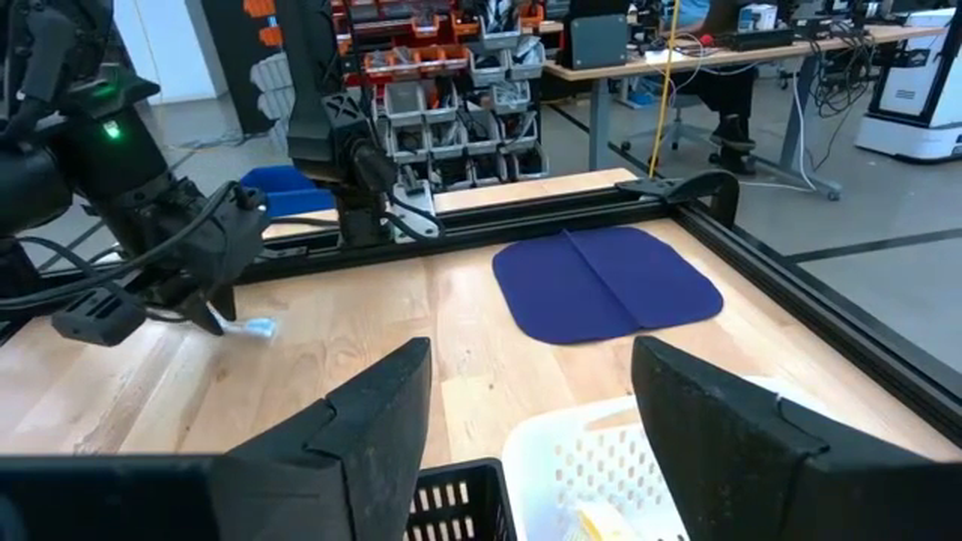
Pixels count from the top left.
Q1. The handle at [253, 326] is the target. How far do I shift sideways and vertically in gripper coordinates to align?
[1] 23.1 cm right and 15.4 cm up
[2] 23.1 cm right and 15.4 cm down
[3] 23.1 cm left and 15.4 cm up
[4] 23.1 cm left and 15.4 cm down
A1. [4] 23.1 cm left and 15.4 cm down

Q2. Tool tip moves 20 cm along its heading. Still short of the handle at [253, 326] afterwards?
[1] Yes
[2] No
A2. [1] Yes

